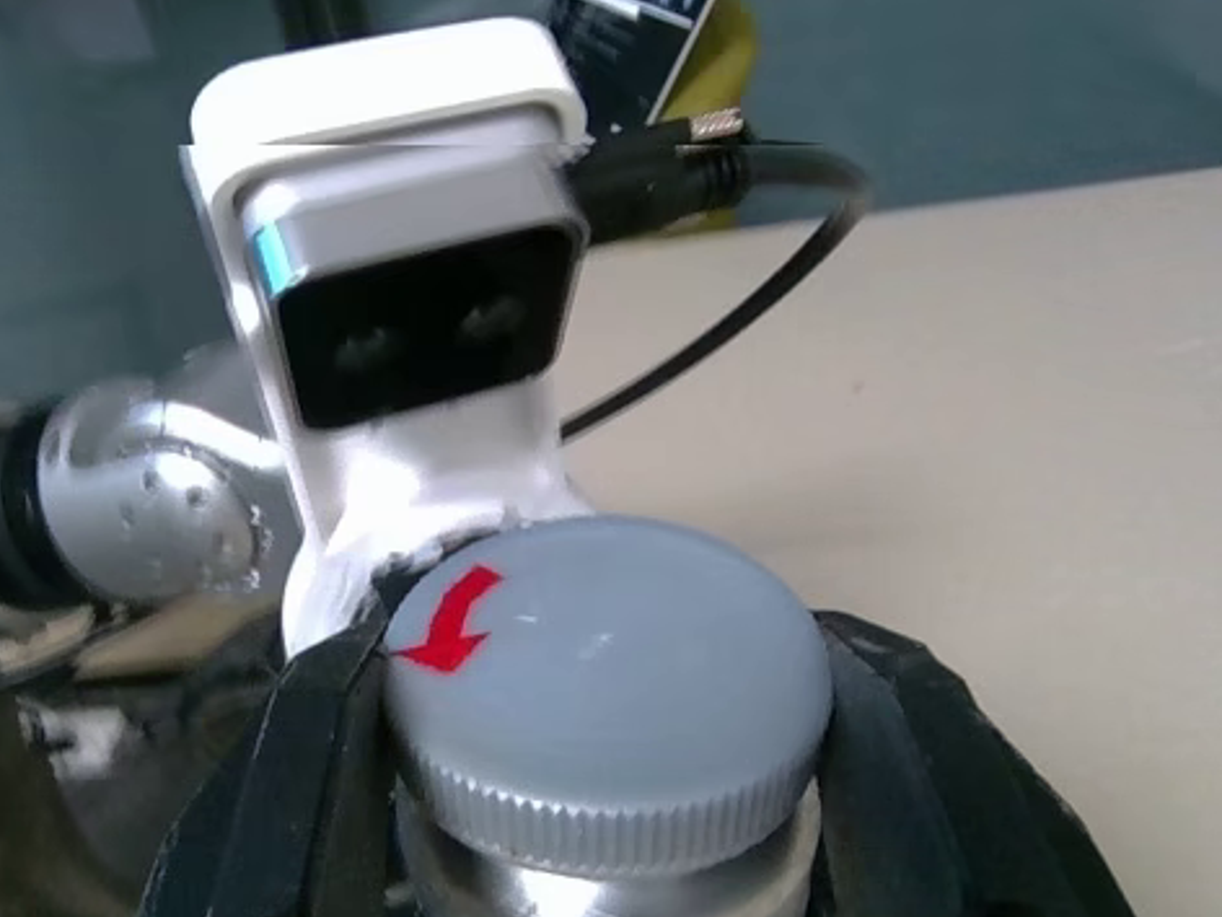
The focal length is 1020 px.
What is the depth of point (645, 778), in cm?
10.2
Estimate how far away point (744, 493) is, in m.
0.431
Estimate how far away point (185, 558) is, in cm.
25.4
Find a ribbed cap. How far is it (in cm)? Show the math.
Position in the image: (612, 685)
Opposite edges: (389, 696), (829, 696)
Apparent span = 829 - 389 = 440 px
Actual span ≈ 4.8 cm
Depth = focal length * actual span / apparent span = 1020 * 4.8 / 440 = 11.1 cm
